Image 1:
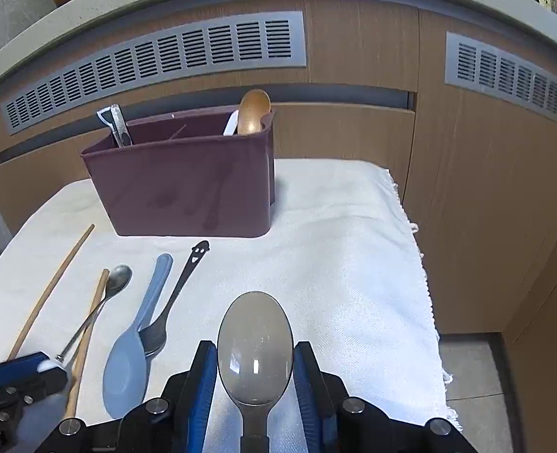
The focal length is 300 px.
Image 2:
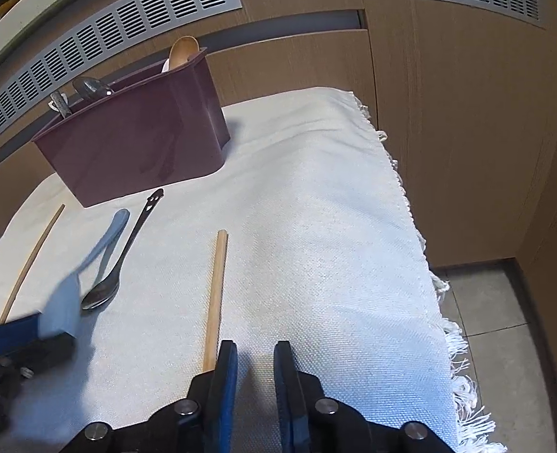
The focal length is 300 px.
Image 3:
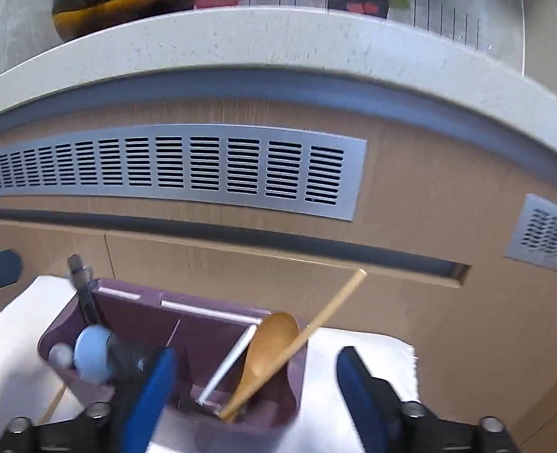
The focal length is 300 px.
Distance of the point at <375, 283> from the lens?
Around 30.6 centimetres.

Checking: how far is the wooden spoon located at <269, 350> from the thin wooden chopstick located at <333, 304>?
Around 5.5 centimetres.

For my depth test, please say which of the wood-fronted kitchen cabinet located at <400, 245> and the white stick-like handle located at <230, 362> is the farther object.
The wood-fronted kitchen cabinet.

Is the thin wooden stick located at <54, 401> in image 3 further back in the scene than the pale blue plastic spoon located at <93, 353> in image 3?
Yes.

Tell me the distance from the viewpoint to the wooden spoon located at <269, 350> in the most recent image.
Around 18.3 centimetres.

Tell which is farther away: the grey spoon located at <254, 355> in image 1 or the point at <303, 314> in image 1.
The point at <303, 314> in image 1.

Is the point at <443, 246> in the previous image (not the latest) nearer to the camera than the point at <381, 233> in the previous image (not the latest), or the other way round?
The point at <381, 233> in the previous image (not the latest).

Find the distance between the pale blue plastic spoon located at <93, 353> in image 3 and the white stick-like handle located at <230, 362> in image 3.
Around 9.7 centimetres.

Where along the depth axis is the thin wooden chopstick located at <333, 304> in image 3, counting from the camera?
Around 16.9 centimetres.

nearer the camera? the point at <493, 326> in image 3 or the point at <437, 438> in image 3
The point at <437, 438> in image 3.

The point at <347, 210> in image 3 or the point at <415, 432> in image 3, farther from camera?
The point at <347, 210> in image 3.

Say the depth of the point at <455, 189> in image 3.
Around 25.0 centimetres.

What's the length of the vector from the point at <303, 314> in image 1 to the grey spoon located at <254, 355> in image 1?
Around 9.1 centimetres.

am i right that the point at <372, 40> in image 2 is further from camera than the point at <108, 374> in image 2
Yes.

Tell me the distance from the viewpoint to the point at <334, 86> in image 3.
Around 23.0 centimetres.

